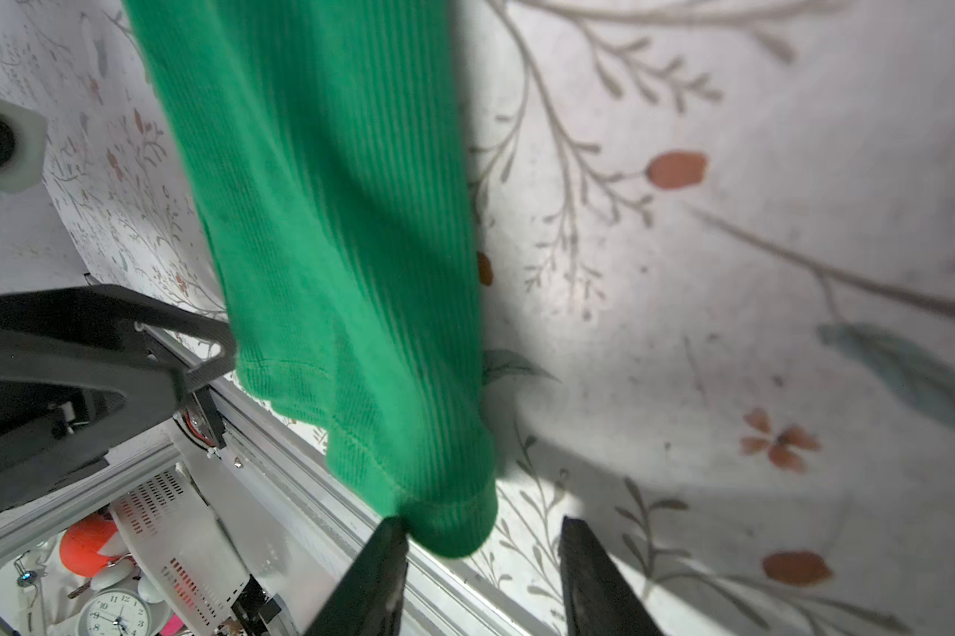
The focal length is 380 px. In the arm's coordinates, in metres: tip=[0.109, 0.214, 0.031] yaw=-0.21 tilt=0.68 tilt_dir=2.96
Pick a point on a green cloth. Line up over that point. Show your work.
Green cloth: at (306, 94)
Where the gripper would land: (498, 516)
Offset right in the picture ≈ -0.047 m
Offset up in the picture ≈ 0.092 m
Picture right, in the arm's axes = (cos(yaw), sin(yaw)) = (cos(-0.21), sin(-0.21)) = (0.978, -0.208)
Picture up, in the arm's axes = (-sin(yaw), cos(yaw)) = (0.208, 0.978)
Move = offset right × picture right + offset up × picture up = -0.047 × (0.978, -0.208) + 0.092 × (0.208, 0.978) = (-0.027, 0.100) m
Target = tip + move = (0.109, 0.214) + (-0.027, 0.100) = (0.082, 0.314) m
Distance to move = √((-0.027)² + 0.100²) = 0.104 m
Lined up already (within 0.02 m)? 0.104 ≥ 0.02, so no
